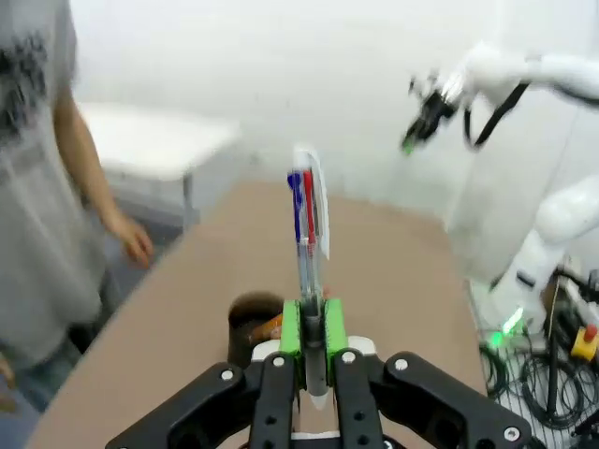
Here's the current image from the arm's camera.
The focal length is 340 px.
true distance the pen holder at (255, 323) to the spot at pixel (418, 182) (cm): 155.1
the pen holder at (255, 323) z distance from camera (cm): 41.8
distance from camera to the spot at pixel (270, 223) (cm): 73.0
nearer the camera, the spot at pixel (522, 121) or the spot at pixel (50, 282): spot at pixel (50, 282)
